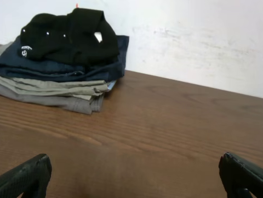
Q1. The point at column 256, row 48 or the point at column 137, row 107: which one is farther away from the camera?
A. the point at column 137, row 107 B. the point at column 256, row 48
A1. B.

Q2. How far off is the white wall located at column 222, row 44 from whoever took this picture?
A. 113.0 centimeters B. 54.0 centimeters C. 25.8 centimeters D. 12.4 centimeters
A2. B.

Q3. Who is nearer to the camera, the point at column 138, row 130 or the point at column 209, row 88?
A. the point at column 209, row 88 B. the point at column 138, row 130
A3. B.

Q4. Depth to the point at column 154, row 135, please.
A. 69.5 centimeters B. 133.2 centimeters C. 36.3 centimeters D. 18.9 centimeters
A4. C.

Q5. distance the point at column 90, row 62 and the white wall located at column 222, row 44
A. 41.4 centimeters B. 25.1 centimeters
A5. A.

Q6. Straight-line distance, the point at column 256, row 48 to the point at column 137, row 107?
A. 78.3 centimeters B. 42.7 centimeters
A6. B.

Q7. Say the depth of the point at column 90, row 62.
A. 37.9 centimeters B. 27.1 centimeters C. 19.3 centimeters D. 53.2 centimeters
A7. A.

